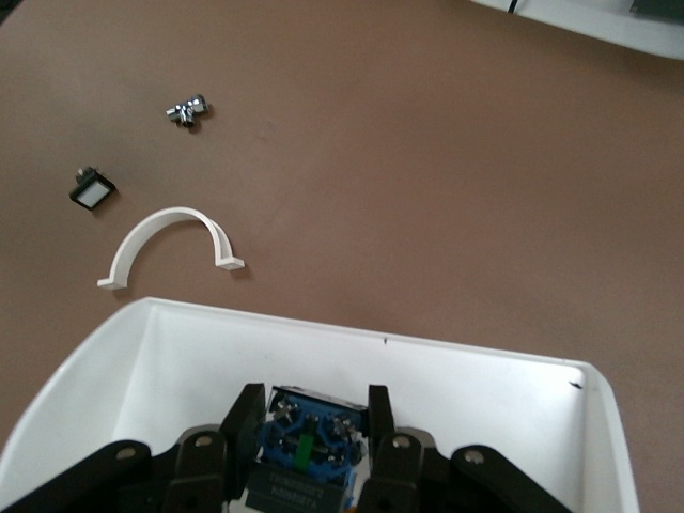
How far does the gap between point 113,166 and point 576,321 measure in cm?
65.2

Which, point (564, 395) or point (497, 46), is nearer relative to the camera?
point (564, 395)

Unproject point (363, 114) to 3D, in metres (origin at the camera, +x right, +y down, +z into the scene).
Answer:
(0.025, -0.183, 0.528)

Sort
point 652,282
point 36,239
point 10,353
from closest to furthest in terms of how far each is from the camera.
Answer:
point 652,282 < point 10,353 < point 36,239

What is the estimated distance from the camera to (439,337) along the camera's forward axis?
42.0cm

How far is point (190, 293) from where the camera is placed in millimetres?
520

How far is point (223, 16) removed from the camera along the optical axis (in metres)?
0.662

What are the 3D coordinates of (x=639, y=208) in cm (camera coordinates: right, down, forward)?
(29.1, -4.9, 40.4)

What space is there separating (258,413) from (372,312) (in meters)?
0.305

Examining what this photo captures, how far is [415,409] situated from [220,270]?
368 mm

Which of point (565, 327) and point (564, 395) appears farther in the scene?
point (565, 327)

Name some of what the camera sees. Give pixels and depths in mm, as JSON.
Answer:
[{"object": "button", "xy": [309, 447], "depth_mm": 131}]

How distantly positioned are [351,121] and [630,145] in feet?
1.024

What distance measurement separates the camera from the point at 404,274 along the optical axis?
0.450m

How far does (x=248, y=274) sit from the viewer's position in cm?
50.5

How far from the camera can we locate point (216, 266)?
0.521 m

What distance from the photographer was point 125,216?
590 mm

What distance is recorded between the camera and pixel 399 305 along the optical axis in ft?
1.449
